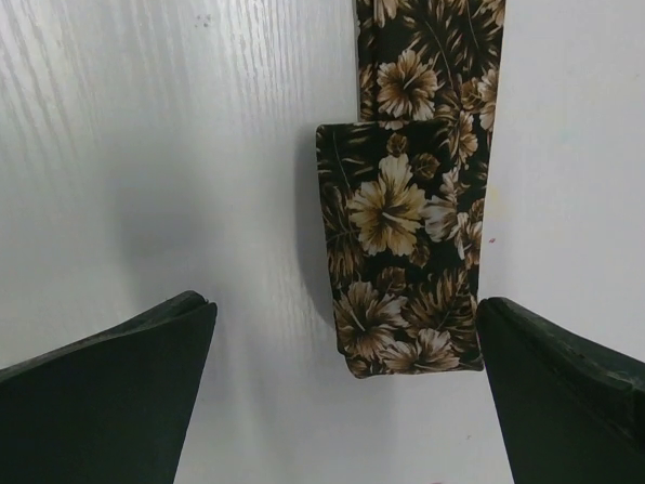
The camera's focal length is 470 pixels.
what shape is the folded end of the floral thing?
roughly a rectangle

how far apart the spot at x=364, y=239 and the white table seen at x=113, y=149
Reply in plain English.
I'd say 8.8 cm.

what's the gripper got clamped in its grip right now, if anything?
nothing

Depth estimate for the spot at x=313, y=373, please. Reply in plain English.
Its depth is about 20.5 cm.

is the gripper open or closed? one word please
open

